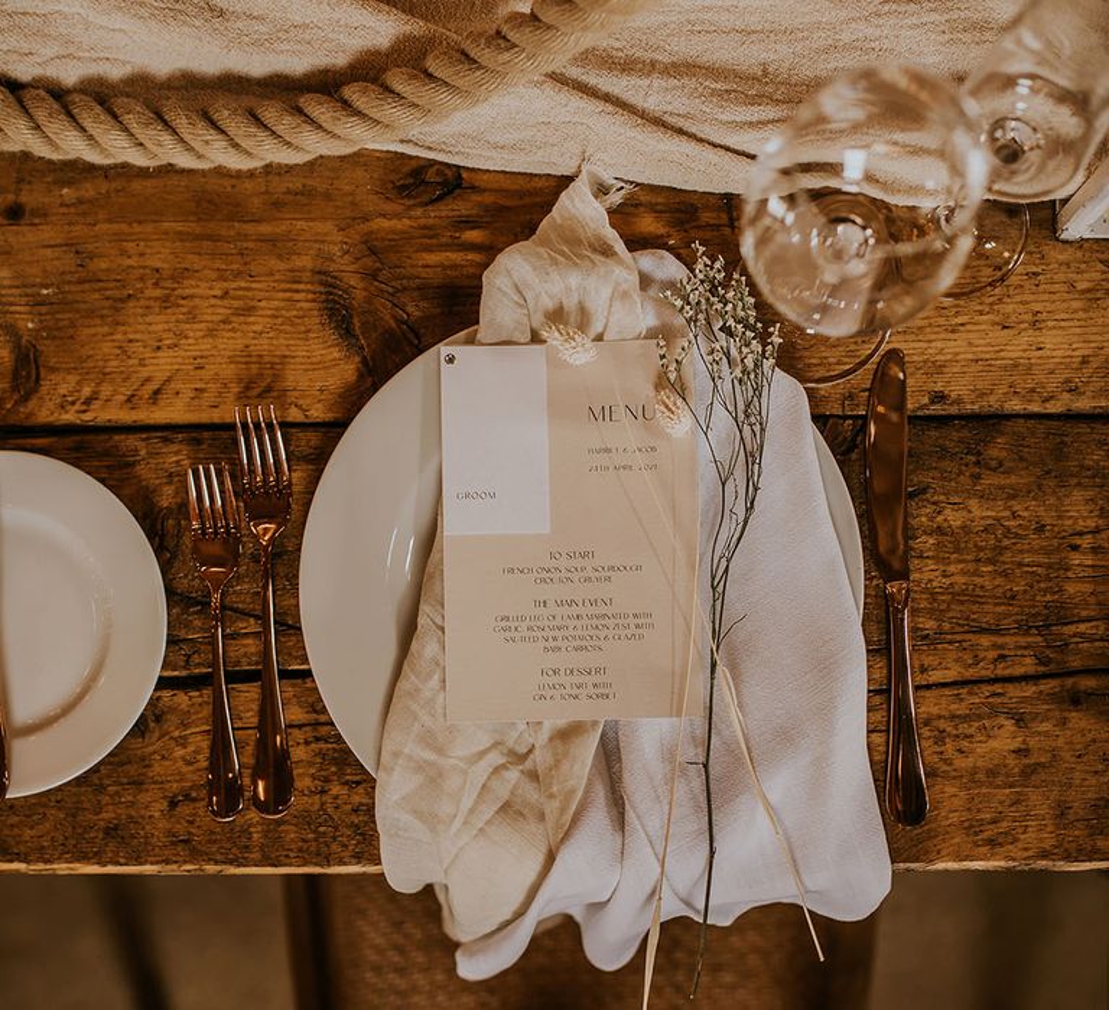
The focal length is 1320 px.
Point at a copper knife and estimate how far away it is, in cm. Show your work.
Position in the image: (893, 577)
Endpoints: (884, 357), (910, 824)
Span in the image = sqrt((910 - 884)^2 + (824 - 357)^2) = 468 px
Physical span: about 23.5 cm
Distance = focal length * physical span / span in the image = 1320 * 23.5 / 468 = 66.3 cm
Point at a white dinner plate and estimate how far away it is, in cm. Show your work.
Position in the image: (396, 550)
Endpoints: (301, 580), (816, 433)
Span in the image = sqrt((816 - 301)^2 + (580 - 433)^2) = 536 px
Physical span: about 26.6 cm
Distance = focal length * physical span / span in the image = 1320 * 26.6 / 536 = 65.5 cm
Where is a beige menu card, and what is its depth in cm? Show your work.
Position in the image: (565, 537)
Endpoints: (548, 347), (579, 716)
Span in the image = sqrt((579 - 548)^2 + (716 - 347)^2) = 370 px
Physical span: about 18.5 cm
Distance = focal length * physical span / span in the image = 1320 * 18.5 / 370 = 66.0 cm
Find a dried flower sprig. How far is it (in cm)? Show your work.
Position in the image: (729, 446)
Endpoints: (695, 989), (718, 261)
Span in the image = sqrt((718 - 695)^2 + (989 - 261)^2) = 728 px
Physical span: about 35.8 cm
Distance = focal length * physical span / span in the image = 1320 * 35.8 / 728 = 64.9 cm
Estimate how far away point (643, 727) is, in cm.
65.7
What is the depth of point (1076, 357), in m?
0.685
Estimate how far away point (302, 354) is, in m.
0.690
